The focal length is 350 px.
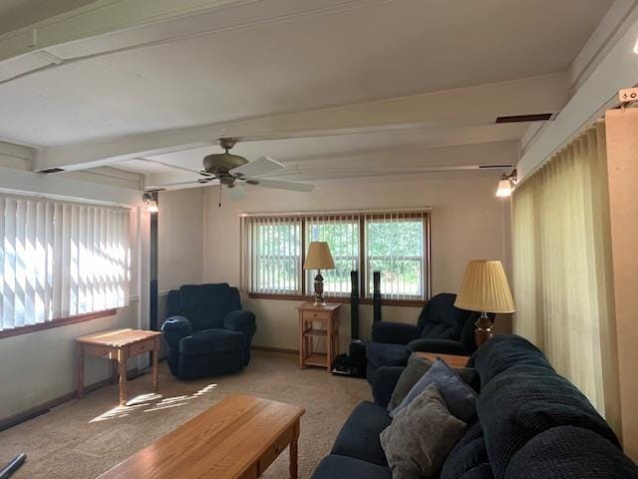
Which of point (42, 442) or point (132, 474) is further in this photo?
point (42, 442)

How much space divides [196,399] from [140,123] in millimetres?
2534

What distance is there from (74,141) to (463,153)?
330cm

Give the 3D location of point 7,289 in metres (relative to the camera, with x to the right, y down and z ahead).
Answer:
(-2.61, 0.42, 2.96)

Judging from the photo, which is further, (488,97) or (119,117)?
(119,117)

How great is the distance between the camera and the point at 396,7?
125cm

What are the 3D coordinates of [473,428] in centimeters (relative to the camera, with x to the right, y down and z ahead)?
(65, 80, 149)

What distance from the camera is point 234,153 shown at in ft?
10.7

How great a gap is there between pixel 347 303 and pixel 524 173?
275cm

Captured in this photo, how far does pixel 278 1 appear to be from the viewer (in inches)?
41.2

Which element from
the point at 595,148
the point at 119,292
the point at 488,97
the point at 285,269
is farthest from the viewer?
the point at 285,269

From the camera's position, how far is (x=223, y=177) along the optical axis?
2.42 m

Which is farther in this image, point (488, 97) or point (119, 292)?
point (119, 292)

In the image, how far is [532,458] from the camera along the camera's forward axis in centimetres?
90

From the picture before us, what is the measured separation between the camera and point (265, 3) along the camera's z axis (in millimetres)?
1053

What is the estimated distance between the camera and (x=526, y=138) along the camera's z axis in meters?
2.72

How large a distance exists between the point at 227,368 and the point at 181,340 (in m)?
0.60

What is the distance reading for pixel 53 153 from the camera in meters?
3.02

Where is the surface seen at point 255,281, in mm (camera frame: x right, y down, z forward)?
(-903, 604, 5031)

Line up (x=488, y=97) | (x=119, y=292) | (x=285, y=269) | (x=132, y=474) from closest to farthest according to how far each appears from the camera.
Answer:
(x=132, y=474) < (x=488, y=97) < (x=119, y=292) < (x=285, y=269)

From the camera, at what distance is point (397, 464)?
1.56 m

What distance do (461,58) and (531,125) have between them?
1.23 meters

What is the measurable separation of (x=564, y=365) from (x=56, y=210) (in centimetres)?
416
